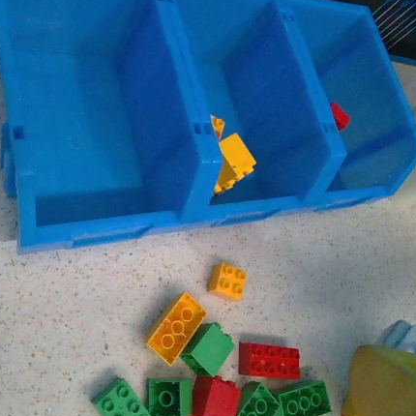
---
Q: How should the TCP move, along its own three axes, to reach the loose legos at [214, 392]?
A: Travel 1.9 in to the right, 8.5 in down and 6.6 in forward.
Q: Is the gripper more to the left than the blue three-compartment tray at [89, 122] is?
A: no
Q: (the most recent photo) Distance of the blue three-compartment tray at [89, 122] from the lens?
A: 15.8 in or so.
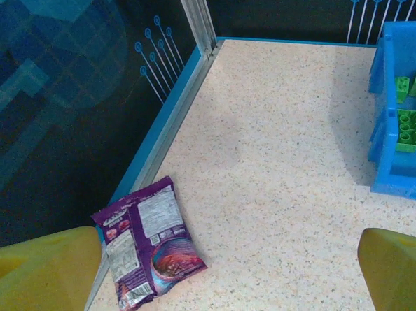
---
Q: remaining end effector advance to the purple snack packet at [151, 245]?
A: Around 8.0 in forward.
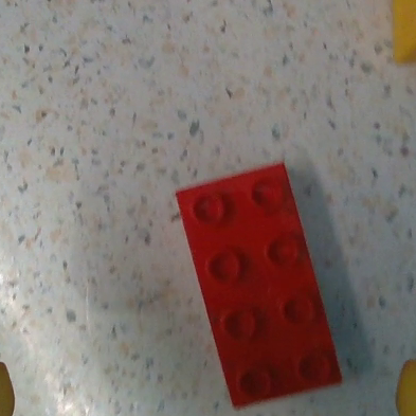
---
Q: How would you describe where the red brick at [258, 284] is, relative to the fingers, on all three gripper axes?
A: You'd move 0.6 in to the right, 0.3 in up and 1.1 in forward.
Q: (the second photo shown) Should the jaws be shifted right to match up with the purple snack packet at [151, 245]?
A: no
